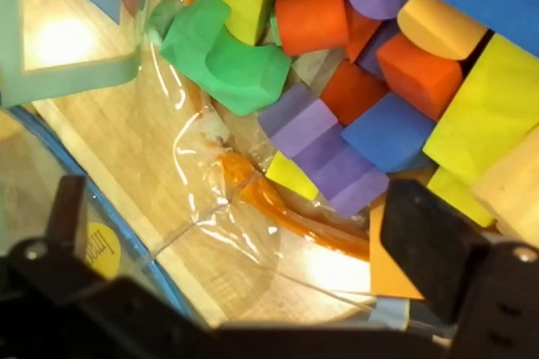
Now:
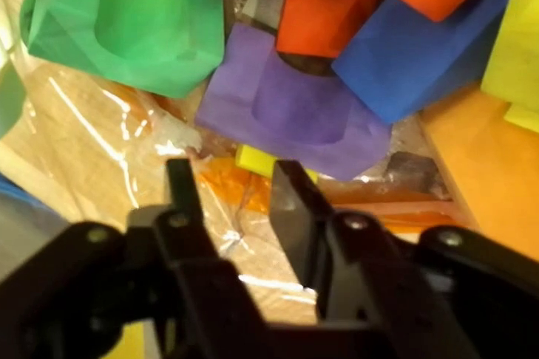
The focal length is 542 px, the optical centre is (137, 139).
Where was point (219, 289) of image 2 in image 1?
on the gripper
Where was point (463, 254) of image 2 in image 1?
on the gripper
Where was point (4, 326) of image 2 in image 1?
on the gripper
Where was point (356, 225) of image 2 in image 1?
on the gripper
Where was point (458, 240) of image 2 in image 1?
on the gripper
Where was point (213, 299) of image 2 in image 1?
on the gripper
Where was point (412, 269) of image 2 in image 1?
on the gripper
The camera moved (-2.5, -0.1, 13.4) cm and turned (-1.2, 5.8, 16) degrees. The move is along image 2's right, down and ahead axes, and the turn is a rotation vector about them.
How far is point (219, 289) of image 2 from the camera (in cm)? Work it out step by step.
Same point in image 1: it moves with the camera, so can't triangulate
Depth ~ 9.5 cm
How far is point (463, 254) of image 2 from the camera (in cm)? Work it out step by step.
Same point in image 1: it moves with the camera, so can't triangulate
Depth ~ 11.3 cm
